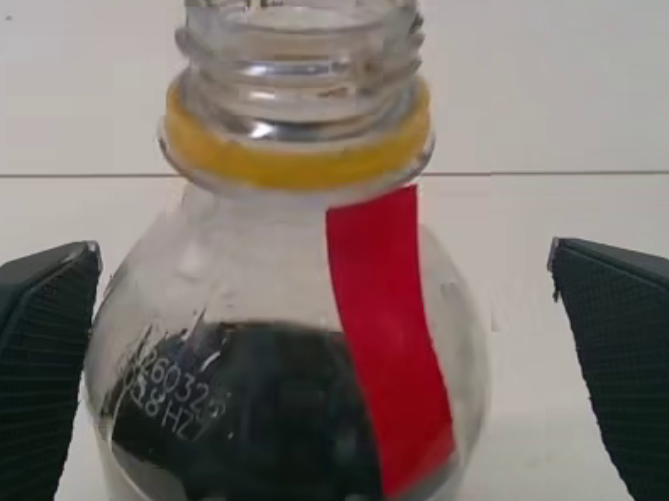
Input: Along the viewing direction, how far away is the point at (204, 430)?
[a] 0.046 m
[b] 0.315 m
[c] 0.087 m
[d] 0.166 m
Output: c
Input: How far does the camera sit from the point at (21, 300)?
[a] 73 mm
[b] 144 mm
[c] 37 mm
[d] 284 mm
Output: a
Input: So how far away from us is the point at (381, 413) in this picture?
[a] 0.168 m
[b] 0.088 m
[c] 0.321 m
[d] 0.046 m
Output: b
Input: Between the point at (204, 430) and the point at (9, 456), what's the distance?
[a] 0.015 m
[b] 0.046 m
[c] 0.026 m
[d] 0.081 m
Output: c
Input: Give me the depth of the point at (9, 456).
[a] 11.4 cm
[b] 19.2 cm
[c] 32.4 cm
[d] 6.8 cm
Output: d
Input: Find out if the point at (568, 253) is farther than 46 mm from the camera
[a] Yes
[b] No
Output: a
